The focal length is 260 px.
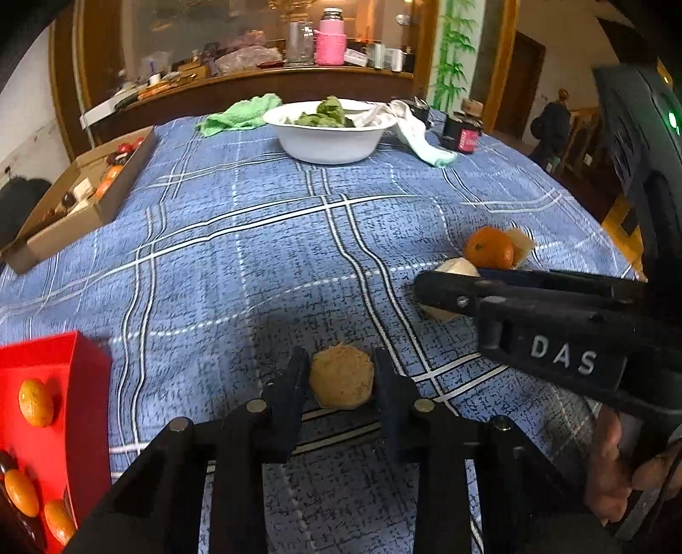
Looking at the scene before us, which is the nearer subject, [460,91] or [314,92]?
[314,92]

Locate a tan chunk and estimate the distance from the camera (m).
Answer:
(342, 376), 0.107 m

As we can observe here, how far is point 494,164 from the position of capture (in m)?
0.313

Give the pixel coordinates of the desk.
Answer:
(239, 273)

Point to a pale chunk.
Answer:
(456, 267)

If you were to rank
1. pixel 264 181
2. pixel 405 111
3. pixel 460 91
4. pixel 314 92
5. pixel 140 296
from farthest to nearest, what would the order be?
pixel 460 91, pixel 314 92, pixel 405 111, pixel 264 181, pixel 140 296

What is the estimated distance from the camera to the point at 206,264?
0.163 metres

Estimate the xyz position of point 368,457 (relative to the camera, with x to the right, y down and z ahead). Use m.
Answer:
(0.013, 0.077, 0.099)

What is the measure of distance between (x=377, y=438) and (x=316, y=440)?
2.8 cm

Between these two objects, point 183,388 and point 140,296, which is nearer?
point 183,388

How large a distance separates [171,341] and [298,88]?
2.315 ft

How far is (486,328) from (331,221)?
14.9 centimetres

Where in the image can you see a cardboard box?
[81,205]

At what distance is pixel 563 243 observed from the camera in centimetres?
19.0

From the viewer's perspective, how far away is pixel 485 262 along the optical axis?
0.154 meters

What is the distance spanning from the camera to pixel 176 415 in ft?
0.325

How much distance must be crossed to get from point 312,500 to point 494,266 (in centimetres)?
16.8

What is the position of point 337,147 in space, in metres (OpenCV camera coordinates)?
(-0.003, -0.139, 0.235)

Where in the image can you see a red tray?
[81, 384]

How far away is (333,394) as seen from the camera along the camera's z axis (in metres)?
0.104

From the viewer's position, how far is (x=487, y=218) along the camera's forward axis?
20.1 centimetres

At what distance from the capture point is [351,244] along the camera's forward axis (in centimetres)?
18.1
